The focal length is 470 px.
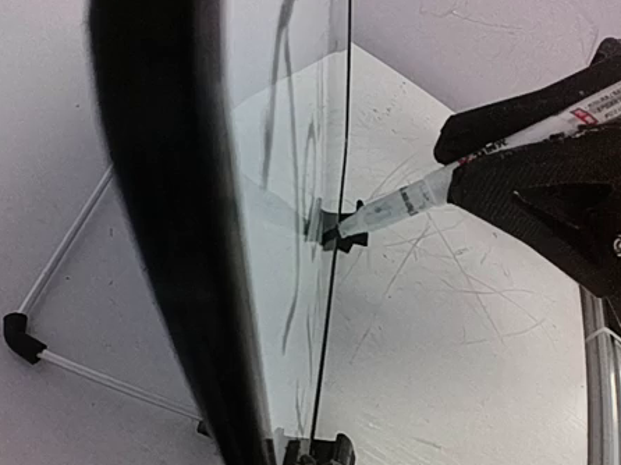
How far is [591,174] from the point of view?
111 millimetres

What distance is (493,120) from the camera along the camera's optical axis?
11.9 centimetres

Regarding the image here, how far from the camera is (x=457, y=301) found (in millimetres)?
353

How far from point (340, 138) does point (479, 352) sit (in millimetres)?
226

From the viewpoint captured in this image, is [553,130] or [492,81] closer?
[553,130]

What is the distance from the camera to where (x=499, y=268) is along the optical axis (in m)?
0.415

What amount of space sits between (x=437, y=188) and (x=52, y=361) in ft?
0.584

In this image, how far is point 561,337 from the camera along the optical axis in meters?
0.394

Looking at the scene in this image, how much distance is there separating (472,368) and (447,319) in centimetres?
4.1

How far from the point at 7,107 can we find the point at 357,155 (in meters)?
0.294

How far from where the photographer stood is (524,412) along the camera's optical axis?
307mm

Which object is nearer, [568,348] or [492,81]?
[568,348]

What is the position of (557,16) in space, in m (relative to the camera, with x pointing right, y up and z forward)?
(0.336, 0.287, 0.535)

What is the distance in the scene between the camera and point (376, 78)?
0.582m

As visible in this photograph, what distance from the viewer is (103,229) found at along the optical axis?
0.814ft

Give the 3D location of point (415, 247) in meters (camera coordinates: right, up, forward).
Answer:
(0.084, -0.012, 0.373)

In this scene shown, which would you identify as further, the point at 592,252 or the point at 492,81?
the point at 492,81

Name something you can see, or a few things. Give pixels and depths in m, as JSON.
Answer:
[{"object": "marker", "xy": [564, 116], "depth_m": 0.115}]
